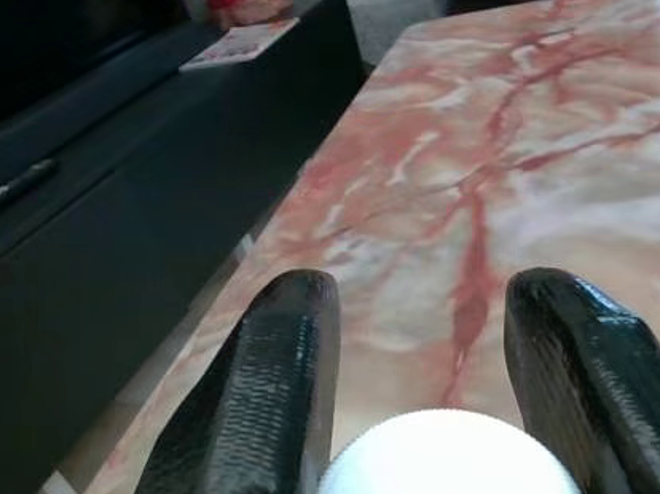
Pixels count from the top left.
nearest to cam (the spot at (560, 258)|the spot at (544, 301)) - The spot at (544, 301)
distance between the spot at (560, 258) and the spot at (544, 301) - 24.0 cm
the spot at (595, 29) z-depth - 56.0 cm
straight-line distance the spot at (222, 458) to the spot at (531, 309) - 4.7 cm
